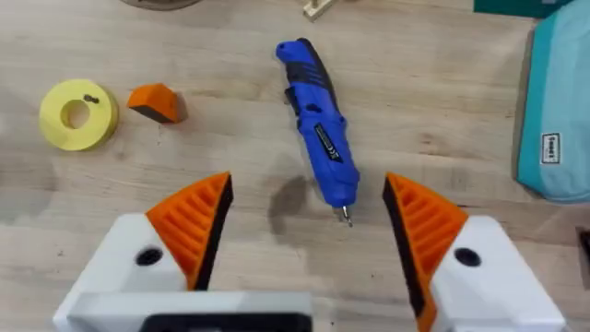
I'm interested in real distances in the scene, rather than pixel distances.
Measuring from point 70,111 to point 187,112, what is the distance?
145 millimetres

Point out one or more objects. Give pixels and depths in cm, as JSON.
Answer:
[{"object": "blue screwdriver", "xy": [321, 143], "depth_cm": 37.1}]

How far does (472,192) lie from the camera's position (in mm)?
405

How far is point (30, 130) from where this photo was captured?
1.387 feet

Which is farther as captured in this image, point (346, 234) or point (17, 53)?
point (17, 53)

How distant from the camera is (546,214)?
0.400 m

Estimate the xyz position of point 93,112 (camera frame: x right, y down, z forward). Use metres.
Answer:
(-0.248, -0.059, 0.407)

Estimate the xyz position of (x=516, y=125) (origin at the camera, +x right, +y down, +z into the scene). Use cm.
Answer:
(26.6, -4.3, 41.1)

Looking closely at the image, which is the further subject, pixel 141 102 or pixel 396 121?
pixel 396 121

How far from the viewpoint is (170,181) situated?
41.3cm

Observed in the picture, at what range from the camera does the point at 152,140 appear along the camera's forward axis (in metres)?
0.418

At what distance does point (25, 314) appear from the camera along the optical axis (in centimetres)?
40.1

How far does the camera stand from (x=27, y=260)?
16.02 inches

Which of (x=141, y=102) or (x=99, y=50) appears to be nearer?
(x=141, y=102)

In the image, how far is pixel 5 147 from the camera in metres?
0.421

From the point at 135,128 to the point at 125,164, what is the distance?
0.046 meters

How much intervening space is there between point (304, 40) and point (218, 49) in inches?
4.50

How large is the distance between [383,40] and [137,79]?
31.4 centimetres
